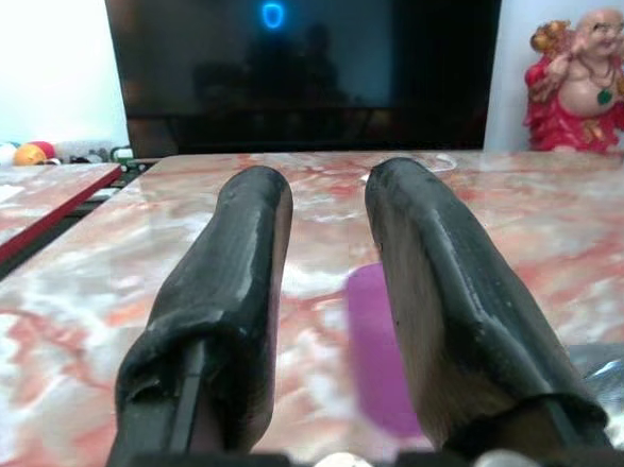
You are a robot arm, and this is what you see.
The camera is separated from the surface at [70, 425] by twenty-six centimetres.
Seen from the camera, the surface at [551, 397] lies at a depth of six centimetres.
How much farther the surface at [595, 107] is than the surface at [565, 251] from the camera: seventy-three centimetres.
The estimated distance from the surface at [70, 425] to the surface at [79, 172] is seventy-two centimetres.
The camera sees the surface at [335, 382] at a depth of twenty-nine centimetres.
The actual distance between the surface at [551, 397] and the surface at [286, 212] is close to six centimetres.
